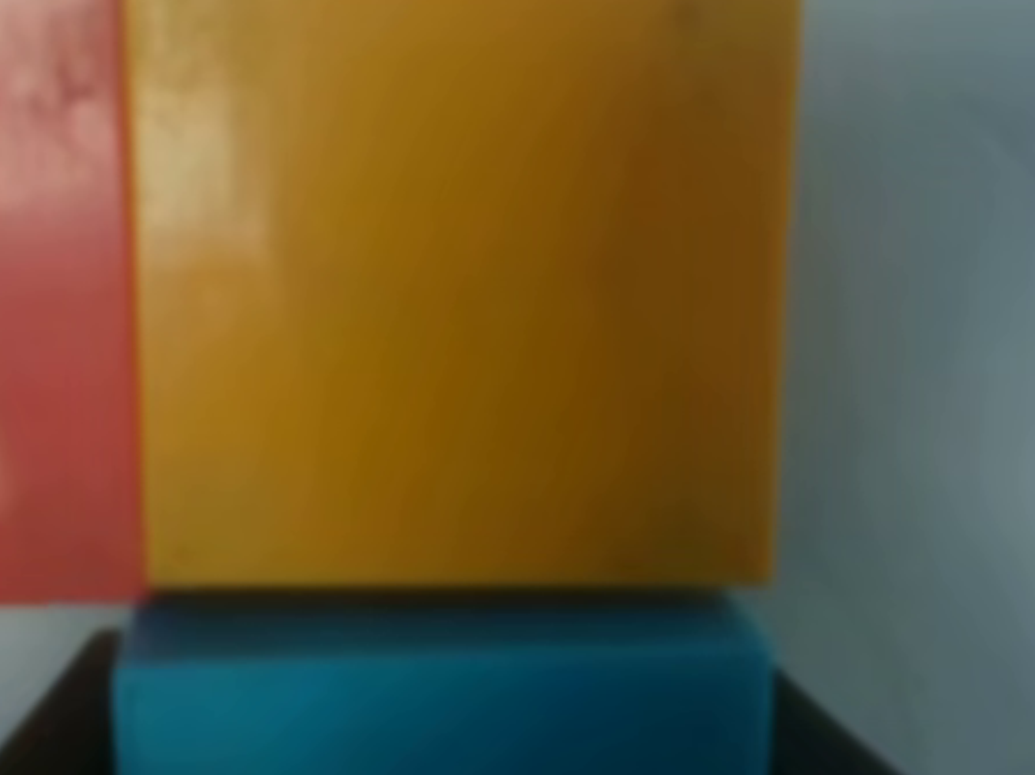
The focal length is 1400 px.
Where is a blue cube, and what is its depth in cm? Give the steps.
Location: (441, 743)
Edge pixels: (114, 743), (768, 743)
Apparent size = 768 - 114 = 654 px
Actual size ≈ 4.4 cm
Distance = focal length × actual size / apparent size = 1400 × 4.4 / 654 = 9.4 cm
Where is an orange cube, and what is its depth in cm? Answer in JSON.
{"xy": [459, 257], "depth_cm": 9.0}
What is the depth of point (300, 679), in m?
0.093
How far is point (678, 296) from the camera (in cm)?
9.1
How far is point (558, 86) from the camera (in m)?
0.088
